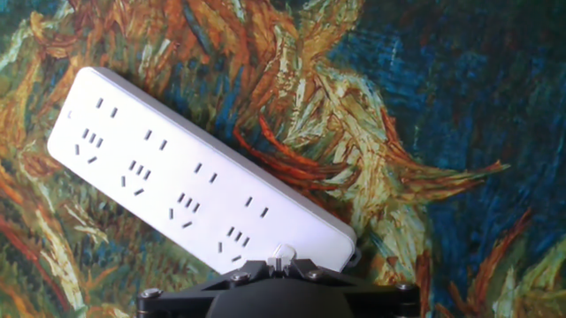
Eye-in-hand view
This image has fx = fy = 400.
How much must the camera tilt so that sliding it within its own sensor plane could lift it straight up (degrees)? ~75°
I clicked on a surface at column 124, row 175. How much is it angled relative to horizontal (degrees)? ~1°
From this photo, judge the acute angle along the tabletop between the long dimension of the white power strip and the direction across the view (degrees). ~31°
